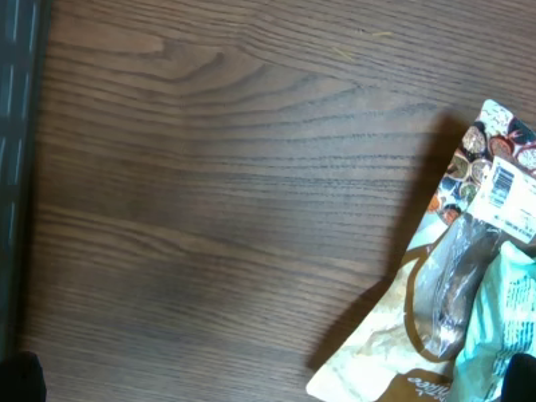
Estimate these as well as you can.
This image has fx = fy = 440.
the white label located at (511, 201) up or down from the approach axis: down
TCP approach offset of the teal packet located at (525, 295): 14.7 cm
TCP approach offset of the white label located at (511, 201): 17.7 cm
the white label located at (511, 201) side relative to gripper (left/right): right
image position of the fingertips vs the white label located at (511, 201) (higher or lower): lower
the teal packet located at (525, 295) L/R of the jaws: right
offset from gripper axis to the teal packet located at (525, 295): 15.8 cm to the right; 8.3 cm down
